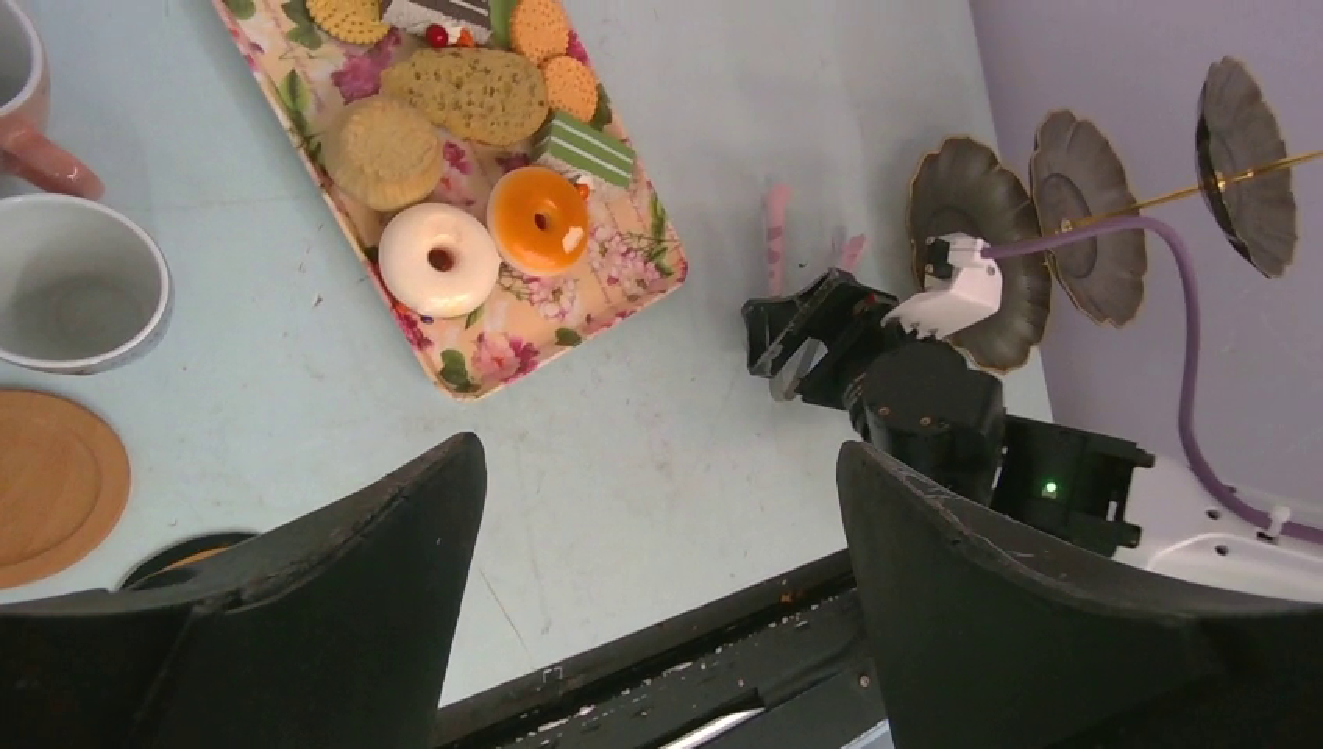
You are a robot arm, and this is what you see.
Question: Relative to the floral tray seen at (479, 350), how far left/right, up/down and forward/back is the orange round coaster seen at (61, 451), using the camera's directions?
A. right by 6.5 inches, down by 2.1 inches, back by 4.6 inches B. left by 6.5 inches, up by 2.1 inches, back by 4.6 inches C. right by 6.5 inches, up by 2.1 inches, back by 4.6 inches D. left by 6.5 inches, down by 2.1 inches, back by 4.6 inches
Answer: D

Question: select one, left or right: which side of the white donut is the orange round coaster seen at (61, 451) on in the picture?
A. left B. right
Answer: A

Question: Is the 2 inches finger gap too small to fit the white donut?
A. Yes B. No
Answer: A

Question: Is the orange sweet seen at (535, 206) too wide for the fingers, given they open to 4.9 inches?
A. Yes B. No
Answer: B

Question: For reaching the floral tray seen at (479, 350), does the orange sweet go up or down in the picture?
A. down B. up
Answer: A

